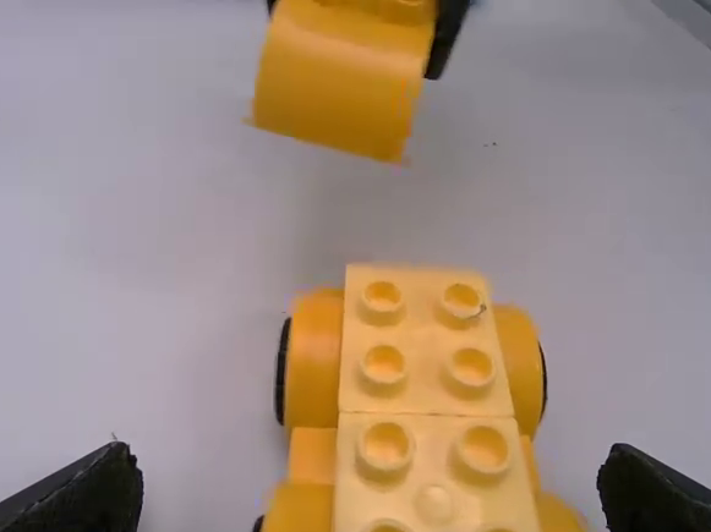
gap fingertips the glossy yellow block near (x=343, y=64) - 3.2 in
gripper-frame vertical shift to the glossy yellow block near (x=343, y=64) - 2.9 in up
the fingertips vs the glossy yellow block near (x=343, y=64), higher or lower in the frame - lower
